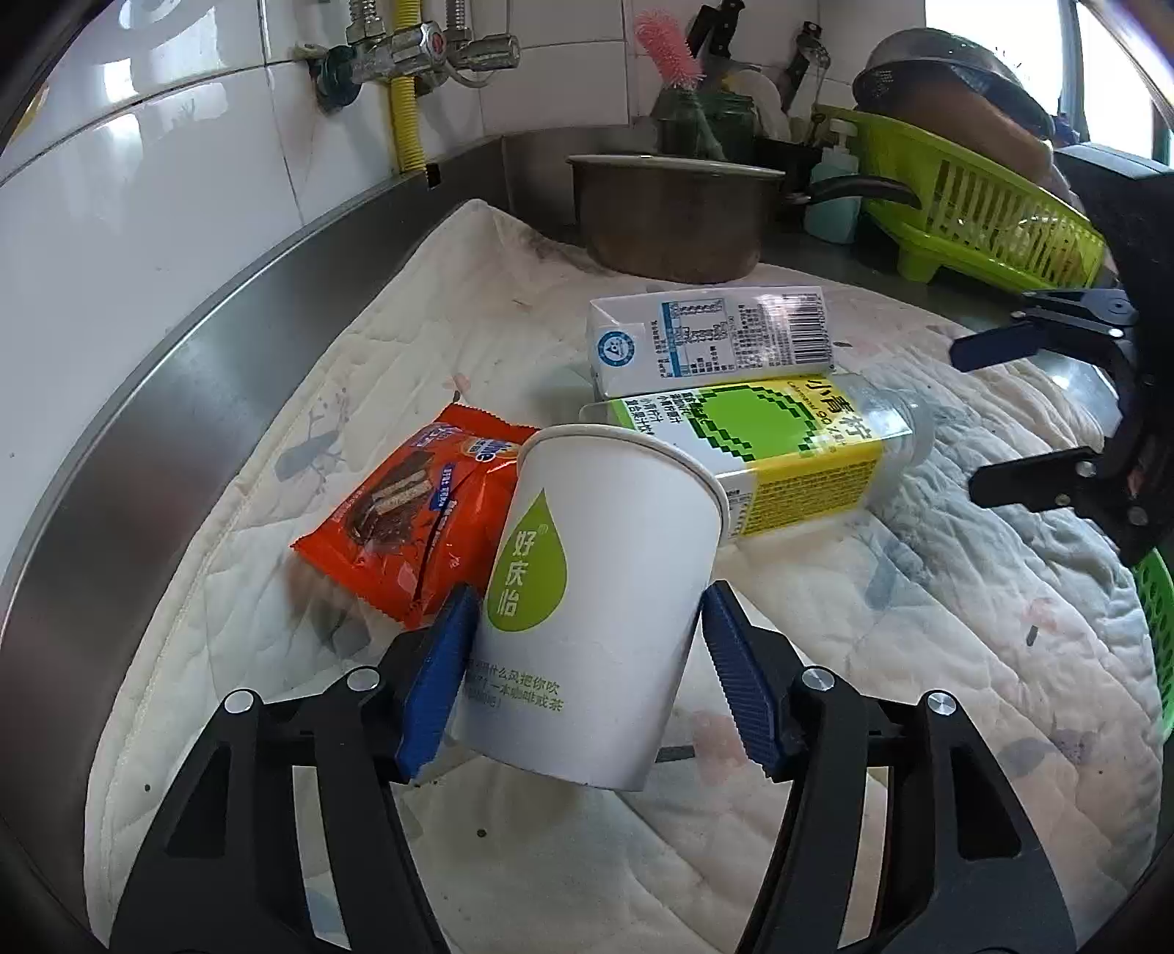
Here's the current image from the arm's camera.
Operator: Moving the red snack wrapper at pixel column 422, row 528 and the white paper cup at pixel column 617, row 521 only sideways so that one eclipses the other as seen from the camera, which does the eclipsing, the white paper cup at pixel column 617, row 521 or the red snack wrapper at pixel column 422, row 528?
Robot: The white paper cup
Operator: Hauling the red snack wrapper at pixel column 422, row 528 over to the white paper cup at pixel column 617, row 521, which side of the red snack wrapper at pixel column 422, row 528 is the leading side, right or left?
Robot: Right
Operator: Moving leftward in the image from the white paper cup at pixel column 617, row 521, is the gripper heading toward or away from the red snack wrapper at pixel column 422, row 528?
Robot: Toward
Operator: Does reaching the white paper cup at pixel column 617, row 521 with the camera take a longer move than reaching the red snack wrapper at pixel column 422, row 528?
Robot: No
